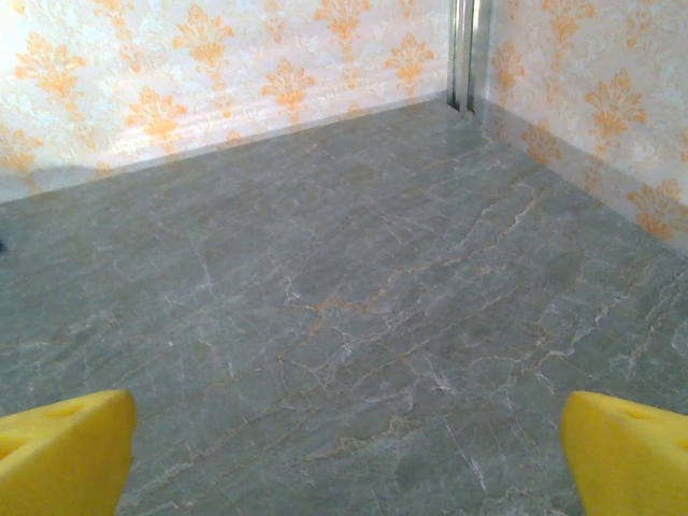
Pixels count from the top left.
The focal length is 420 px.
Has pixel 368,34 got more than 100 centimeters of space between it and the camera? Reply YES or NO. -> NO
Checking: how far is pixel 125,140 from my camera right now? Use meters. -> Approximately 0.439 meters.
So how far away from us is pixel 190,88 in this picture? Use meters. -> I'd say 0.431 meters.
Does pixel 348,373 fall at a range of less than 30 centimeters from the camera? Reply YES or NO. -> YES
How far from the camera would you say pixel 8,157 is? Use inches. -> It's 16.4 inches away.
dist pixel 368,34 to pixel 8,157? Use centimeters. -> That's roughly 39.0 centimeters.
